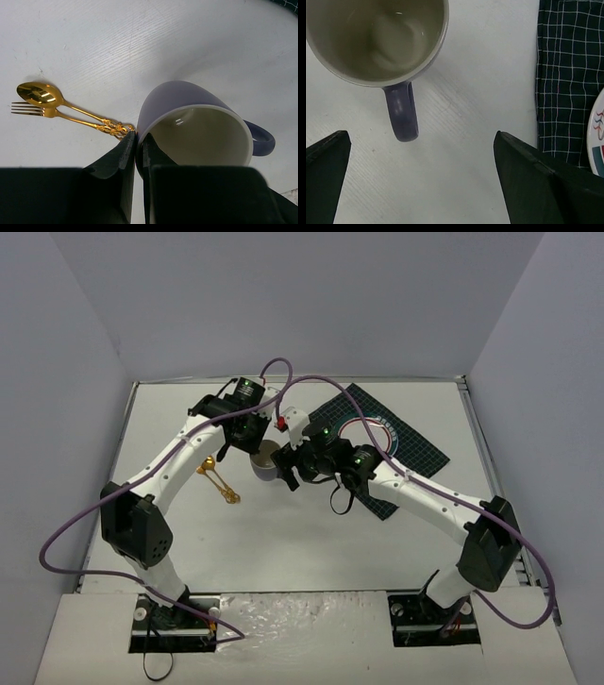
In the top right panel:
How far must the fingertips go to be at the mug located at (373, 15)?
a) 9.7 centimeters b) 27.8 centimeters c) 16.4 centimeters

a) 9.7 centimeters

